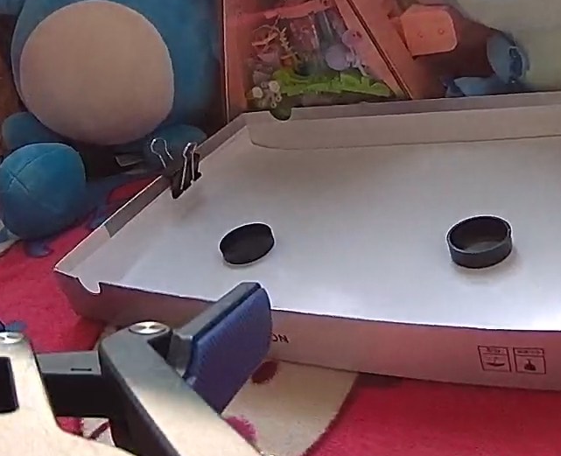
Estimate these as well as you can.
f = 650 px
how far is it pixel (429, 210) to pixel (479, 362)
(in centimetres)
14.9 centimeters
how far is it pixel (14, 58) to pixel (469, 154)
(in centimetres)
40.8 centimeters
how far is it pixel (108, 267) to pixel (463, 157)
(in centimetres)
24.4 centimeters
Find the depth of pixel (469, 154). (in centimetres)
42.0 centimeters
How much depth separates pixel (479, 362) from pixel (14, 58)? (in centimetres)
30.2 centimeters
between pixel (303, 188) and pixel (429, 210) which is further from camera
pixel (303, 188)
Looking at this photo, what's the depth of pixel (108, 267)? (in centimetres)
41.0 centimeters
